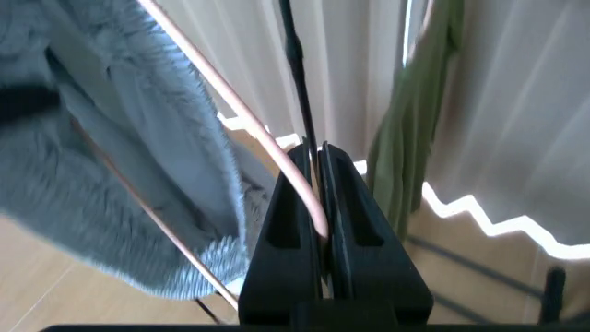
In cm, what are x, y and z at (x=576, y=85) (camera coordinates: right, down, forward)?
(58.3, -16.6, 60.4)

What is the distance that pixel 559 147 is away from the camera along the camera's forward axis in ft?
2.450

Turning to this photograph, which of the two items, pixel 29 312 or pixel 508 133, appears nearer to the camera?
pixel 508 133

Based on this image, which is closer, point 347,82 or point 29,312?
point 347,82

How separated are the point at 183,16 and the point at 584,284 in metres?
1.481

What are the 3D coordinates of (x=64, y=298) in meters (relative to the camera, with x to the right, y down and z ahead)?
(-0.987, 0.571, 1.268)

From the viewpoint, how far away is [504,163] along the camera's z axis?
33.94 inches

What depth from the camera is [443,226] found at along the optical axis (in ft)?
3.526

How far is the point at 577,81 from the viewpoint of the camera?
0.598 m

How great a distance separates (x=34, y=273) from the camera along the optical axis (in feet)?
4.472

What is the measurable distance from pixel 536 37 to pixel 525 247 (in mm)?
746

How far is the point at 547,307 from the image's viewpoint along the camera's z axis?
88.7cm

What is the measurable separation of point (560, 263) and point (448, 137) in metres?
0.574

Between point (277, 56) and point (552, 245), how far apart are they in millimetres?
1083

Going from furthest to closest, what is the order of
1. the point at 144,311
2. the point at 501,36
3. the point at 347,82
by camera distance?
the point at 144,311 > the point at 347,82 > the point at 501,36

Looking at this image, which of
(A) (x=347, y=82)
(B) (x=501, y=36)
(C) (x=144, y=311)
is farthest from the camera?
(C) (x=144, y=311)

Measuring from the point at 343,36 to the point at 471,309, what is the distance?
0.913 m

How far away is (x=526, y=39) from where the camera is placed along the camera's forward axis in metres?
0.569

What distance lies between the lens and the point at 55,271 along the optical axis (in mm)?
1347

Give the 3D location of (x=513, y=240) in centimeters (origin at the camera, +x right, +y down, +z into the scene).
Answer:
(75.4, 25.4, 100.7)

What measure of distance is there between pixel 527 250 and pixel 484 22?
0.810m

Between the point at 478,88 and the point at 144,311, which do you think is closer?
the point at 478,88

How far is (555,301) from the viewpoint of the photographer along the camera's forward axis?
2.922 feet
